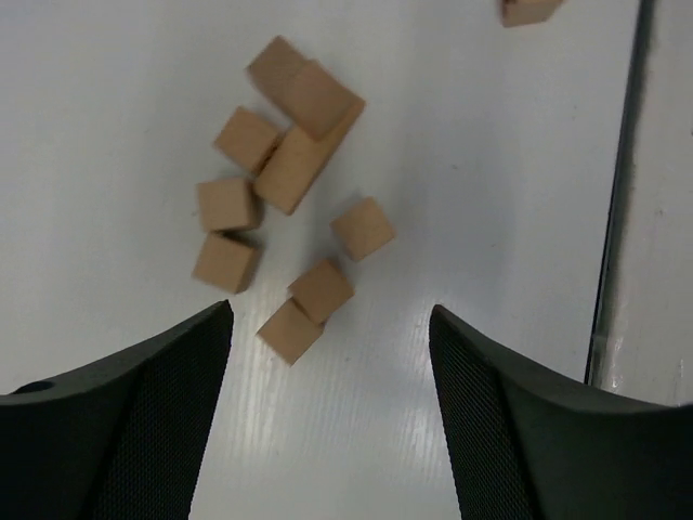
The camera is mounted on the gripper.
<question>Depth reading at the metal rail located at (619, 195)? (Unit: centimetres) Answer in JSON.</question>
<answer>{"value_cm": 28.8}</answer>
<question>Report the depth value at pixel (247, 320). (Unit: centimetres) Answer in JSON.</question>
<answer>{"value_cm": 28.6}</answer>
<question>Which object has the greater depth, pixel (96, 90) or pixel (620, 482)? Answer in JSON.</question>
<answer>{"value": "pixel (96, 90)"}</answer>
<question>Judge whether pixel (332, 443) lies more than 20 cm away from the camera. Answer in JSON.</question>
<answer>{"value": true}</answer>
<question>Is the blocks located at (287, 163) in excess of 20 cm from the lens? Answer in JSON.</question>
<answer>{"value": true}</answer>
